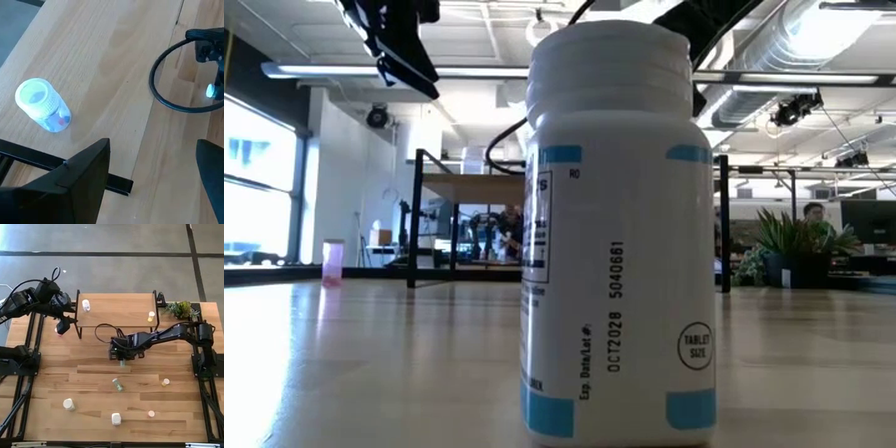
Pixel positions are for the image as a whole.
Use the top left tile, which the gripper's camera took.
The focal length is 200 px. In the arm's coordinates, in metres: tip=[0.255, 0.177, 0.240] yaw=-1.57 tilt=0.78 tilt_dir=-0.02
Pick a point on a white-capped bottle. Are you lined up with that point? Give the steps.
White-capped bottle: pixel (41, 105)
Spot straight below the gripper: (143, 187)
Gap right in the image ≈ -0.089 m
Gap up in the image ≈ 0.046 m
Image right, in the arm's axes = (cos(yaw), sin(yaw)) = (cos(-1.57), sin(-1.57)) = (0.001, -1.000)
Image up, in the arm's axes = (-sin(yaw), cos(yaw)) = (1.000, 0.001)
Move = gap right × image right + gap up × image up = -0.089 × (0.001, -1.000) + 0.046 × (1.000, 0.001) = (0.046, 0.089) m
Target = tip + move = (0.255, 0.177) + (0.046, 0.089) = (0.301, 0.266) m
Length of the move = √(0.046² + 0.089²) = 0.100 m
Lined up (within 0.02 m)? 0.100 ≥ 0.02, so no
